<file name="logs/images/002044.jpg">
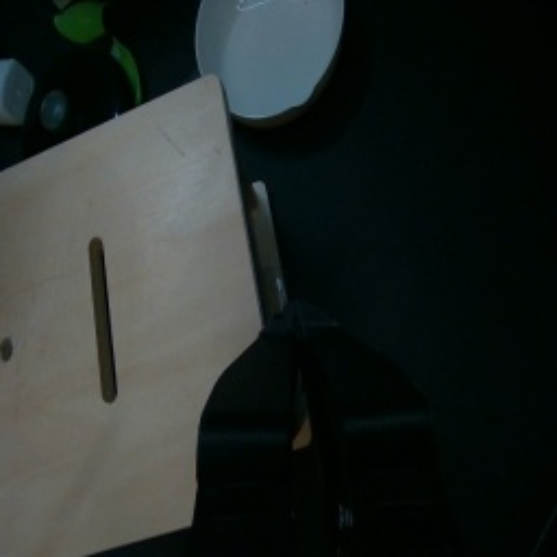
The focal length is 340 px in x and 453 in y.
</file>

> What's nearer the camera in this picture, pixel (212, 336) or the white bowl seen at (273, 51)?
pixel (212, 336)
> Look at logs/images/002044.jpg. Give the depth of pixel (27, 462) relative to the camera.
13.3 cm
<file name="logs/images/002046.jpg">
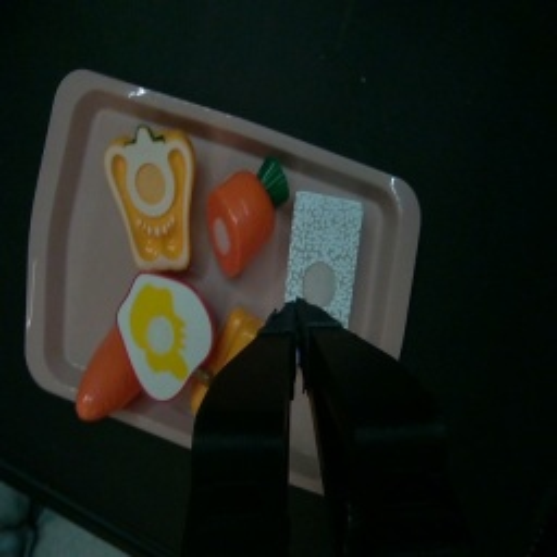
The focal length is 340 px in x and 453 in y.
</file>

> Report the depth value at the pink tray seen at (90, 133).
22.2 cm
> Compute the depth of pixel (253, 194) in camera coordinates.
19.1 cm
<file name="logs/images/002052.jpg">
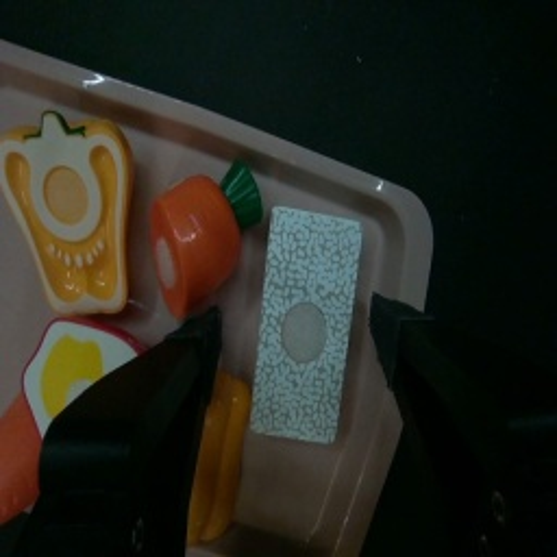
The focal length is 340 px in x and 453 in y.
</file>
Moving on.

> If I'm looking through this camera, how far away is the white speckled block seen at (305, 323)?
14.5 cm
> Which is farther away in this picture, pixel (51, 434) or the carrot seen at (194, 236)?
the carrot seen at (194, 236)
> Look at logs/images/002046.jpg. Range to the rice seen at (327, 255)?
19.1 cm
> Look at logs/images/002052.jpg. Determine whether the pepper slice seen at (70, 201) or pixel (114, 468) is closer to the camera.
pixel (114, 468)
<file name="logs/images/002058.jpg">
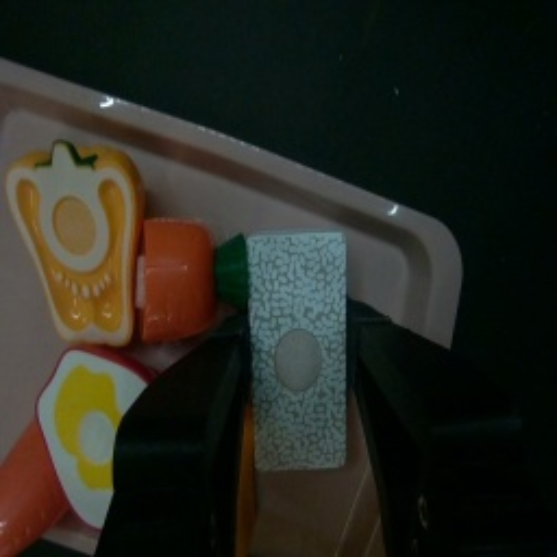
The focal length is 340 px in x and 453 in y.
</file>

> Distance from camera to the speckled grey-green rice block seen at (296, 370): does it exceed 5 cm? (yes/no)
yes
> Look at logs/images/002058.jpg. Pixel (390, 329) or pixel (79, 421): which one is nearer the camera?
pixel (390, 329)
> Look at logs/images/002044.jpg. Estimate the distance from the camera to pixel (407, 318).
23.2 cm
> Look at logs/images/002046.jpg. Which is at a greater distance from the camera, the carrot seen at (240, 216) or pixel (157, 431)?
pixel (157, 431)
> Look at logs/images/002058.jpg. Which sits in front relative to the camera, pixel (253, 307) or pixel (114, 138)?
pixel (253, 307)
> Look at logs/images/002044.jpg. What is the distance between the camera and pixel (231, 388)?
8.3 cm
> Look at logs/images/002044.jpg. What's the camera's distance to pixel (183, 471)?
12.1 cm
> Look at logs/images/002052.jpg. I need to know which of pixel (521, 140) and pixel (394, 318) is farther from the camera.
pixel (521, 140)
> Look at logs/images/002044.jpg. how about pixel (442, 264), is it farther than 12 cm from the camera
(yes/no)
yes
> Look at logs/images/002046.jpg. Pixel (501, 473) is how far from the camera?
21.1 cm
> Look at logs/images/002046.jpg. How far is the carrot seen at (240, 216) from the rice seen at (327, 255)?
5.1 cm
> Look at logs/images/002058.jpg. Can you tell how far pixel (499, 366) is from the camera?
15.1 cm
